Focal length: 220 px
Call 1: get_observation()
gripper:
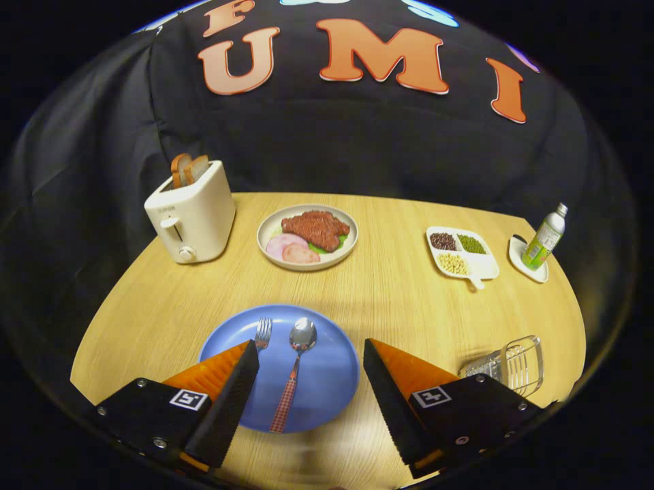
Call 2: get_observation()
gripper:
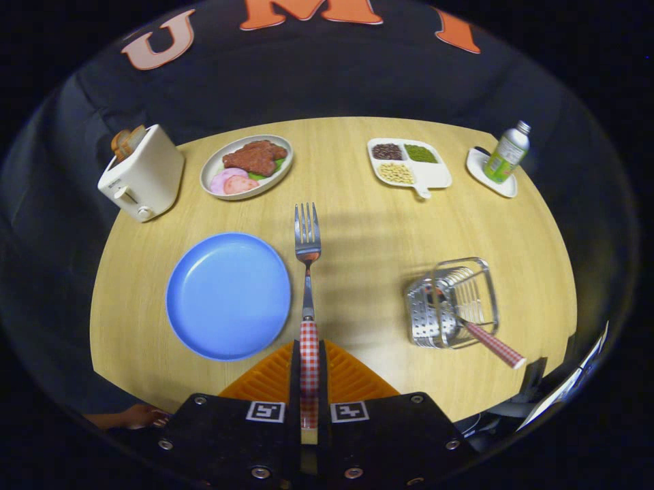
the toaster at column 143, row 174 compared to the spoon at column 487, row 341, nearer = spoon
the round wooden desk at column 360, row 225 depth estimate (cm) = 35
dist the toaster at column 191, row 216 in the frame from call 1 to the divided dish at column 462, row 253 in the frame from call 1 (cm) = 52
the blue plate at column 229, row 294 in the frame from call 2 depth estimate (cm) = 30
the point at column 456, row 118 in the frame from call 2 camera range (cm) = 52
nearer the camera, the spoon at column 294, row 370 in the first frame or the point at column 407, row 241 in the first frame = spoon at column 294, row 370 in the first frame
